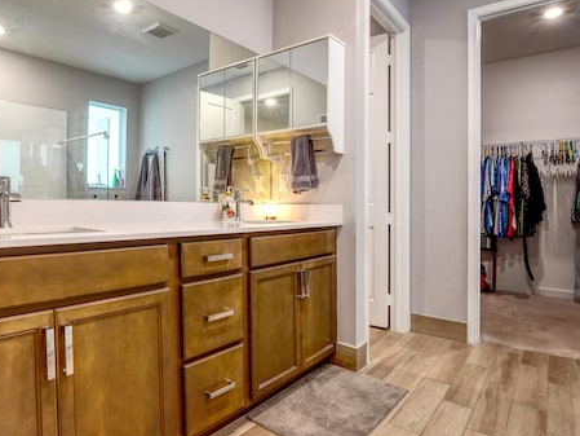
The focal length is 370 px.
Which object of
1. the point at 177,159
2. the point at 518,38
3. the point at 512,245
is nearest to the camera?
the point at 177,159

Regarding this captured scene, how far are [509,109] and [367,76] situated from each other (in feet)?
9.71

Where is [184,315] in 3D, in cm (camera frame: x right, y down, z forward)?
(-39, 36, 138)

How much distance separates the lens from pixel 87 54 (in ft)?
5.34

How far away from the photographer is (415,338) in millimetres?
2910

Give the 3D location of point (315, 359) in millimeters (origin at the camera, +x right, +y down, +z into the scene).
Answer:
(137, 774, 2129)

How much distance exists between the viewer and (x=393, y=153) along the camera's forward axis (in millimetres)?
2984

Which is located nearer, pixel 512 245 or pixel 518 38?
pixel 518 38

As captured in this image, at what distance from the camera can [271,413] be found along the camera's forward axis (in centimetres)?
181

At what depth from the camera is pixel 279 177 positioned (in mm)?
2560

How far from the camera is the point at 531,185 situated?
13.9 ft

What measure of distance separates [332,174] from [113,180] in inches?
50.7

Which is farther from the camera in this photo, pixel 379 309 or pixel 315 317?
pixel 379 309

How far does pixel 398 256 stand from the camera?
2.96 m

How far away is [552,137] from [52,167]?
15.8 feet

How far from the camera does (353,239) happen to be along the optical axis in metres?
2.31

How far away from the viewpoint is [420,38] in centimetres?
295

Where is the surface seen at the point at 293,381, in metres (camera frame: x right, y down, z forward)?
(0.02, 0.88, 2.10)

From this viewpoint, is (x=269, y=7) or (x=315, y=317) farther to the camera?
(x=269, y=7)

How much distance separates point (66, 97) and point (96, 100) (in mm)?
130

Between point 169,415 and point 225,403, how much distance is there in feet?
0.89

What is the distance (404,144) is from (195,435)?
243 centimetres

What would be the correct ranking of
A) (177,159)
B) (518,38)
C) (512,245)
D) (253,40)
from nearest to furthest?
1. (177,159)
2. (253,40)
3. (518,38)
4. (512,245)
